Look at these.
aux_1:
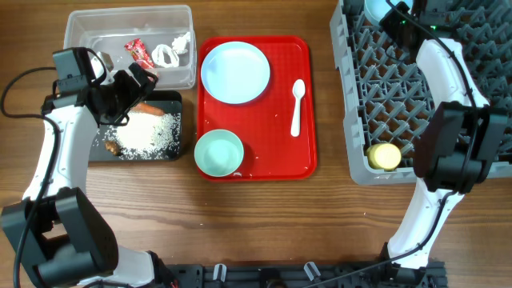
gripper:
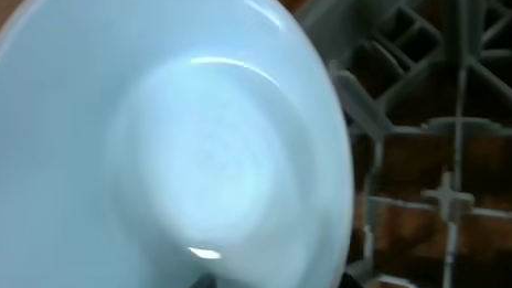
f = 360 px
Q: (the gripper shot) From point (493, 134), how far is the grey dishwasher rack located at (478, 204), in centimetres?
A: 3.4 cm
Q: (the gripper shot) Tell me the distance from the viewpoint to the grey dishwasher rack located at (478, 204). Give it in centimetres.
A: 16.1 cm
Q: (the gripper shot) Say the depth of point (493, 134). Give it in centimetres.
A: 16.2 cm
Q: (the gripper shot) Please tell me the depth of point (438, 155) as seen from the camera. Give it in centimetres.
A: 17.4 cm
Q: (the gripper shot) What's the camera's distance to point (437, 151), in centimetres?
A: 17.4 cm
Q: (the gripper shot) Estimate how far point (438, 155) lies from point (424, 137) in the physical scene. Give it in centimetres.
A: 1.2 cm
